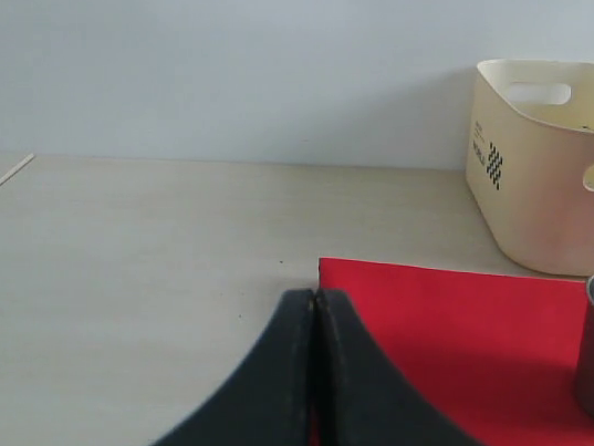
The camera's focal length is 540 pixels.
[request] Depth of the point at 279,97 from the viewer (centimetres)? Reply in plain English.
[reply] The range from the camera to the point at 279,97 is 66 centimetres.
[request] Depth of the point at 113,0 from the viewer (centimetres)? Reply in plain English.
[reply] The point at 113,0 has a depth from the camera of 62 centimetres.
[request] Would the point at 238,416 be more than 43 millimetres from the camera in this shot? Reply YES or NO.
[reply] YES.
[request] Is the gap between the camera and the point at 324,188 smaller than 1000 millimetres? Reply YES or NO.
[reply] YES.
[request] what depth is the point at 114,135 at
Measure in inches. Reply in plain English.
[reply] From the viewpoint of this photo, the point at 114,135 is 27 inches away.
